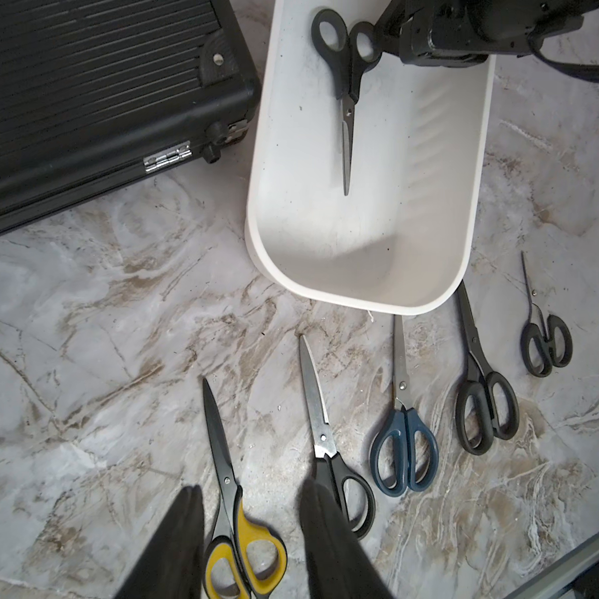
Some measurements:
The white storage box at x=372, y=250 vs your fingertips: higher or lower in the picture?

higher

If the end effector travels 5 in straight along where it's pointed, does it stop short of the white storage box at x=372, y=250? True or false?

true

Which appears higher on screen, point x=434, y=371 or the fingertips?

point x=434, y=371

